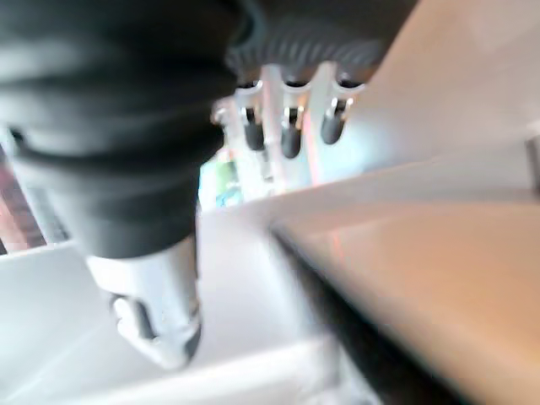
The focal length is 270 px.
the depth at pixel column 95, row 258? Pixel column 95, row 258 has a depth from the camera of 7.5 cm.
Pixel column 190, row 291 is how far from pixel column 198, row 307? In the real scene, pixel column 198, row 307 and pixel column 190, row 291 are separated by 1.6 cm, point to point.
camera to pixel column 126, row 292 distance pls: From the look of it, pixel column 126, row 292 is 8.2 cm from the camera.
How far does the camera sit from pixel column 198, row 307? Pixel column 198, row 307 lies at roughly 10.5 cm from the camera.
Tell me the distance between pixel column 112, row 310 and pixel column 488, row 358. The distance from pixel column 112, row 310 to pixel column 488, row 358 is 11.7 cm.
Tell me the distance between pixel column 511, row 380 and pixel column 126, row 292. The straight-line distance between pixel column 511, row 380 and pixel column 126, row 292 is 11.3 cm.
